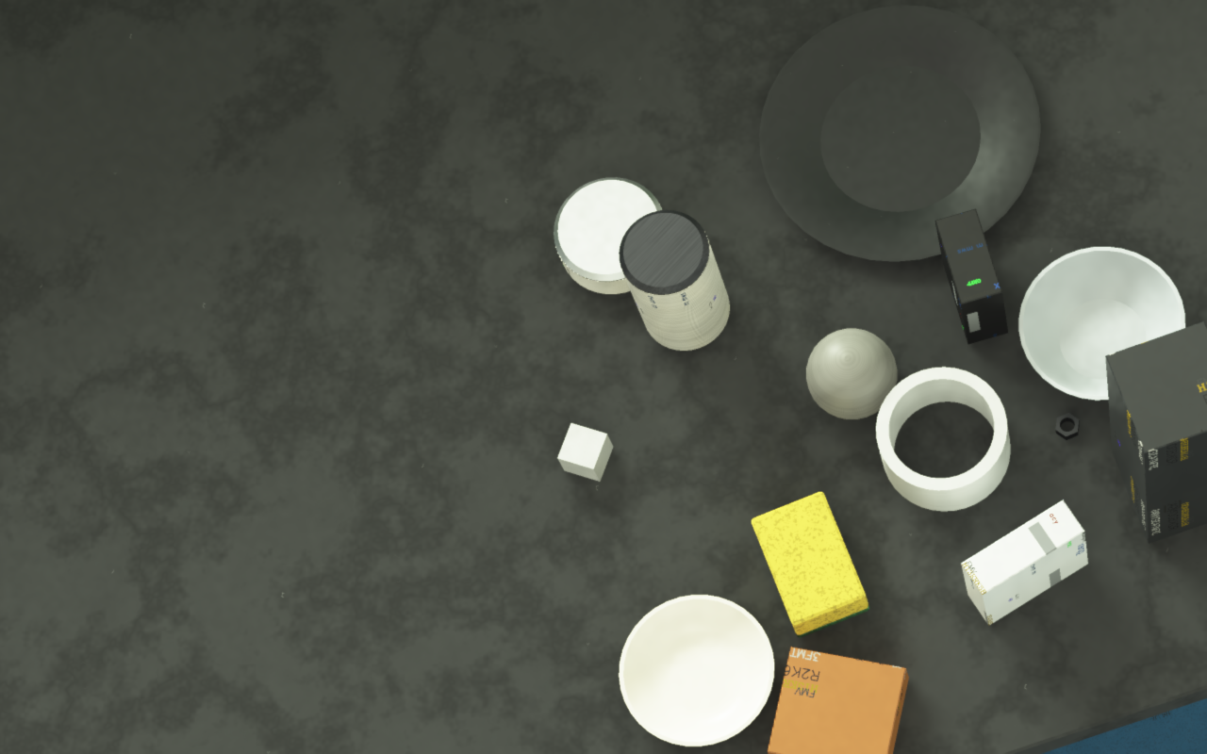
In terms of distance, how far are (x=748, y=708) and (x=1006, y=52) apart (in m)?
0.543

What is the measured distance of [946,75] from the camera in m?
2.523

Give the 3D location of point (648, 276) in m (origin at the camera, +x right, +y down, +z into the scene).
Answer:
(0.032, -0.072, 2.377)

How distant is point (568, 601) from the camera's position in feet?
7.973

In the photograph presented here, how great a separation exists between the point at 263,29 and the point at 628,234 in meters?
0.420

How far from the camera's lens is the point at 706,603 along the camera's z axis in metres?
2.389

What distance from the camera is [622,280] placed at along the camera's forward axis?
2482 mm

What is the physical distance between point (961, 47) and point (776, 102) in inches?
5.76

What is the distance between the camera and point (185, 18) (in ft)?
8.716

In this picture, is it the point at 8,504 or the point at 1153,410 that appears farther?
the point at 8,504

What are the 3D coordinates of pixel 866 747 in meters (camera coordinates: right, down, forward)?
(0.184, 0.261, 2.327)

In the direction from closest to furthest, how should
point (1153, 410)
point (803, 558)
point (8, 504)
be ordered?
point (1153, 410), point (803, 558), point (8, 504)

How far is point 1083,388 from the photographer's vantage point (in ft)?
7.887

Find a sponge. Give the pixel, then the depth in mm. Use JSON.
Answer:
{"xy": [810, 565], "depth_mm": 2371}

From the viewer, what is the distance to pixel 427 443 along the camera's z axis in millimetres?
2493

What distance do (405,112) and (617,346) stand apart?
267 millimetres

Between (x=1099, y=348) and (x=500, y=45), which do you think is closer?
(x=1099, y=348)

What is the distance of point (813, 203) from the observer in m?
2.496
